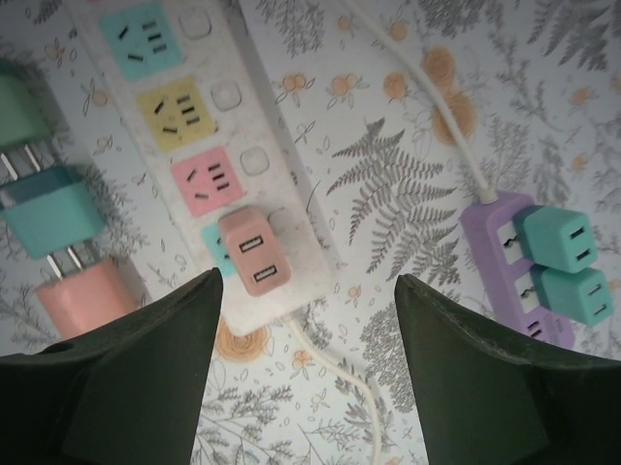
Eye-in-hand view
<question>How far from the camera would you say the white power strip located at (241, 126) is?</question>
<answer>230 mm</answer>
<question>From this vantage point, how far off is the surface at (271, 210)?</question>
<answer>244 mm</answer>
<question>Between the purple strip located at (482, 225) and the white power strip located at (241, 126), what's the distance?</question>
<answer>199 mm</answer>
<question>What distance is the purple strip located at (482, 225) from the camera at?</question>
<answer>299 mm</answer>
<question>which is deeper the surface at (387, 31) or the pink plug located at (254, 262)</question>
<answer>The surface at (387, 31)</answer>
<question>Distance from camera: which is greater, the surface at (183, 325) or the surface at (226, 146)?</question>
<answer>The surface at (226, 146)</answer>
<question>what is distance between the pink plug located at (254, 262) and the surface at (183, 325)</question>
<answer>96 mm</answer>
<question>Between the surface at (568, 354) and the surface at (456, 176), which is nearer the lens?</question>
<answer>The surface at (568, 354)</answer>
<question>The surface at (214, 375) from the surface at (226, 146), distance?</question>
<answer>169 mm</answer>
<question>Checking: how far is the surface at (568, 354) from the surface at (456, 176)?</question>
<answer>260 mm</answer>
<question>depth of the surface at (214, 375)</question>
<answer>284 mm</answer>
